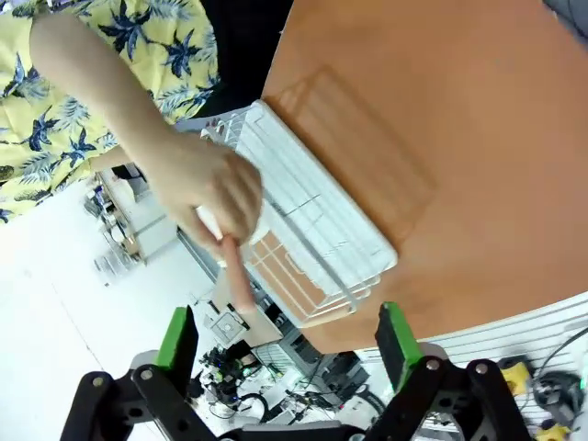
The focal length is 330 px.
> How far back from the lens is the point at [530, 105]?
About 11.3 inches
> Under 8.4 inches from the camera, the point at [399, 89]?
No
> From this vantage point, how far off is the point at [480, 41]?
About 11.6 inches
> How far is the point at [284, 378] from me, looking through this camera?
About 79.7 inches
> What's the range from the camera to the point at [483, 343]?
About 26.2 inches
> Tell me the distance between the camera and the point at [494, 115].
About 13.0 inches
